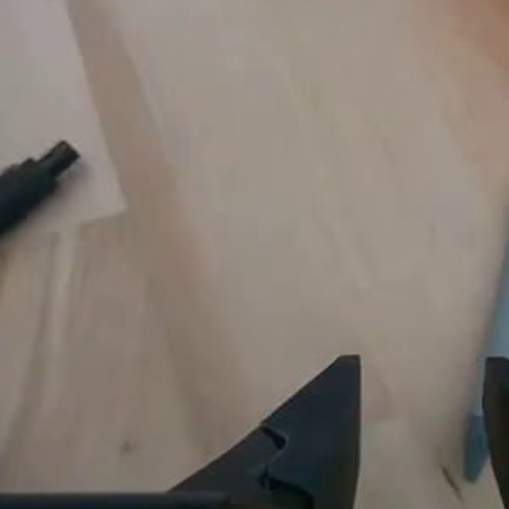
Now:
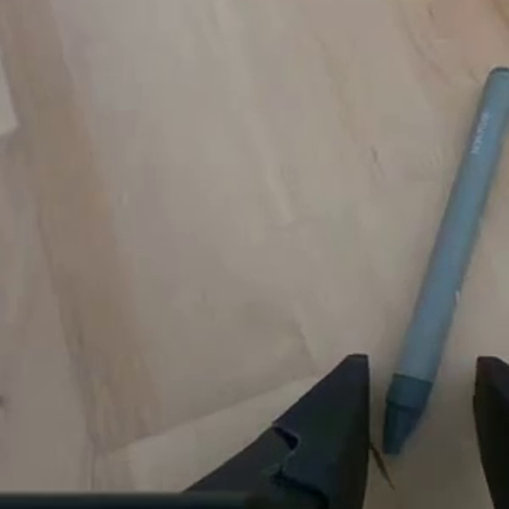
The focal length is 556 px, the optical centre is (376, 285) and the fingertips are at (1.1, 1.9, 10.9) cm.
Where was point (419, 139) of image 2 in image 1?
[469, 217]
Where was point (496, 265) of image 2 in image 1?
out of view
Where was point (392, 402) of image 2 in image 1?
[466, 439]
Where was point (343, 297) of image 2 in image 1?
[415, 351]
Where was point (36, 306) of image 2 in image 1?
[152, 363]
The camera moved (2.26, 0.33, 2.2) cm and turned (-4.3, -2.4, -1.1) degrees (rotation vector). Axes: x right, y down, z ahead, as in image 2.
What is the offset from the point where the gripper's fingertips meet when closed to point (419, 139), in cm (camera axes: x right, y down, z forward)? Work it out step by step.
Match in image 1: (469, 217)
Lens distortion: small
Corrected for the turn = (469, 217) rotated by (4.3, 2.4, 1.1) degrees = (496, 176)
Shift in x = 496 − 419 = 77 px
Pixels from centre = 496 − 376 = 120 px
Depth = (focal length × move right − pixels from centre × move ahead) ÷ shift = (556 × 2.26 − 120 × 2.2) ÷ 77 = (1256.56 − 264) ÷ 77 = 992.56 ÷ 77 = 12.9 cm
Right of the camera = (x − centre x) × depth ÷ focal length = (419 − 376) × 12.9 ÷ 556 = 1.0 cm
Down from the camera = (y − centre y) × depth ÷ focal length = (139 − 285) × 12.9 ÷ 556 = -3.4 cm
Offset = (right, down, depth) − fingertips = (1.0, -3.4, 12.9) − (1.1, 1.9, 10.9) = (-0.1, -5.3, 2.0) cm
Between the fingers? no
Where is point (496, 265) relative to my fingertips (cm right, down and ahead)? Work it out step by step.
Match in image 1: out of view, so can't triangulate
Depth by eye ≈ 12.0 cm
Right of the camera = (x − centre x) × depth ÷ focal length = (496 − 376) × 12.0 ÷ 556 = 2.6 cm
Down from the camera = (y − centre y) × depth ÷ focal length = (265 − 285) × 12.0 ÷ 556 = -0.4 cm
Offset = (right, down, depth) − fingertips = (2.6, -0.4, 12.0) − (1.1, 1.9, 10.9) = (1.5, -2.3, 1.1) cm
Between the fingers? no
